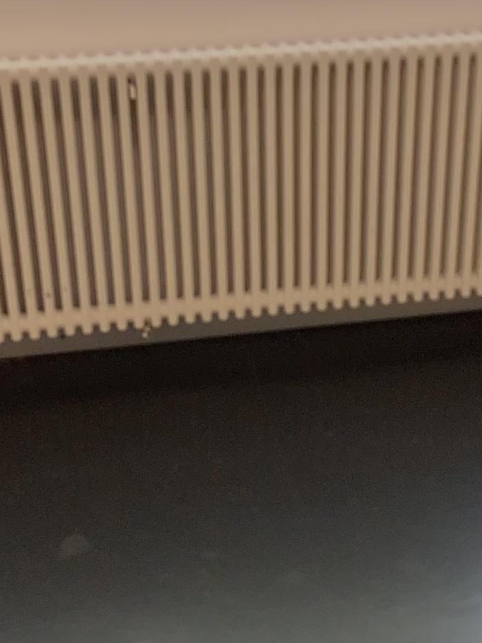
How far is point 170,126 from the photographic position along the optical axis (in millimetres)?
2728

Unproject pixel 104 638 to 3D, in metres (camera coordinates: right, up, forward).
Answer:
(-0.26, -0.60, 2.11)

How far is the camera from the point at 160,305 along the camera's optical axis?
2.93 m

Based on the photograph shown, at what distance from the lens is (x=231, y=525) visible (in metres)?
2.39

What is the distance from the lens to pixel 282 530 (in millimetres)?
2368

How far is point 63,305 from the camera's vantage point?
114 inches

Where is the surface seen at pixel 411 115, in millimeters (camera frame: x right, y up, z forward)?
(445, 537, 2758)

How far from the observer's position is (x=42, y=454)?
2.65 m

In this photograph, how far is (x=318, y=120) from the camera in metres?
2.73

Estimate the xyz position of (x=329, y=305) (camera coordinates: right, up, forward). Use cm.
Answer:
(25, 5, 299)

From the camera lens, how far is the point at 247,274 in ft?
9.58

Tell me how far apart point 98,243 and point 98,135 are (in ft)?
0.96

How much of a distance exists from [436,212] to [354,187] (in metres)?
0.25

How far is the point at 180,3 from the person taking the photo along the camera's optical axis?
2.60 meters
